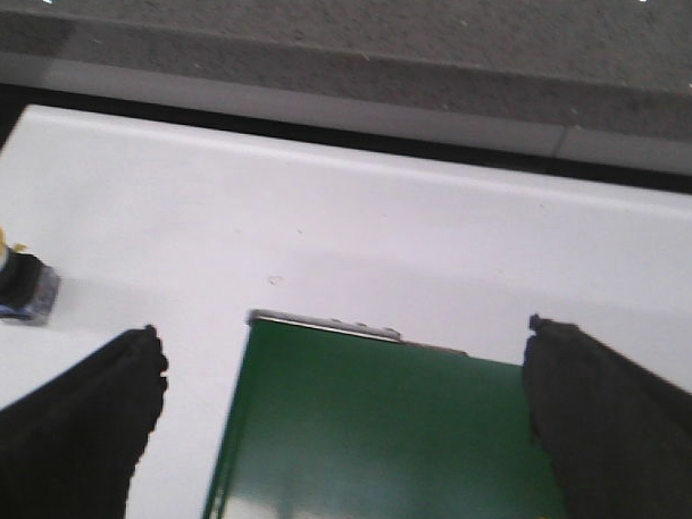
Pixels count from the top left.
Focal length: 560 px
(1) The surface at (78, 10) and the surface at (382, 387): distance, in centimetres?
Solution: About 30.2 centimetres
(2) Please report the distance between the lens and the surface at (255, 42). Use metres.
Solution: About 0.341 metres
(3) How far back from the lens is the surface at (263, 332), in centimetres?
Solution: About 28.0 centimetres
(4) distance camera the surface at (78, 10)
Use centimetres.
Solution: About 35.2 centimetres
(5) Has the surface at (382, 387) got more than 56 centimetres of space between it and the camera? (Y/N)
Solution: N
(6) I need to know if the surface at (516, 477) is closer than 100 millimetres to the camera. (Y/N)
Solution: N
